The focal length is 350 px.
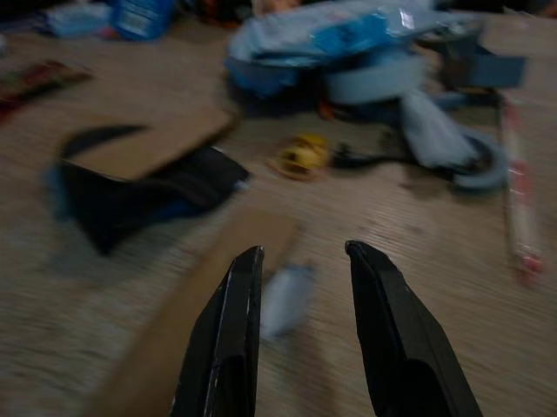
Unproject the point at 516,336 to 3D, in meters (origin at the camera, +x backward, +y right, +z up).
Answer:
(-0.155, 0.103, -0.055)

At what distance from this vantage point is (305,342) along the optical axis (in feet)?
0.526

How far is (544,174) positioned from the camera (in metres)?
0.236

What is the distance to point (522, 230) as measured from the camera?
0.660ft

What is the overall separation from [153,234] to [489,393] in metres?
0.180

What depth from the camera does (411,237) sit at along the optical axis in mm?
200

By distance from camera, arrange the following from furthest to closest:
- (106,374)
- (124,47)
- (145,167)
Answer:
1. (124,47)
2. (145,167)
3. (106,374)

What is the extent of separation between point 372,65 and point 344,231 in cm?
13.9

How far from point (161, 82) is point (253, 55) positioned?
12.0cm

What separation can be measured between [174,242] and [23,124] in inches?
8.30

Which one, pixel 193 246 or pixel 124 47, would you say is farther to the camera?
pixel 124 47

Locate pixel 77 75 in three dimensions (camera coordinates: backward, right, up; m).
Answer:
(-0.376, -0.209, 0.139)

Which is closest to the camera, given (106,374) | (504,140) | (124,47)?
(106,374)

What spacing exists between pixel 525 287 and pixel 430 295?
47 mm

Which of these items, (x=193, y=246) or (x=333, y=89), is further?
(x=333, y=89)

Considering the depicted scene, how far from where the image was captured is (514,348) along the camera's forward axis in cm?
15.1

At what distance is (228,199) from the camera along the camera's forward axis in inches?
8.81

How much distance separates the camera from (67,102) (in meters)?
0.338

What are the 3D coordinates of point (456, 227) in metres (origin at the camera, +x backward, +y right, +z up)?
(-0.203, 0.101, -0.011)

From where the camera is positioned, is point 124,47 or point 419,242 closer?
point 419,242

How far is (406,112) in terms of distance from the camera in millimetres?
266

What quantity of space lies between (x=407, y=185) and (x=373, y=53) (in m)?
0.110

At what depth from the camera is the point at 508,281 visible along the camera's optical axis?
0.176m
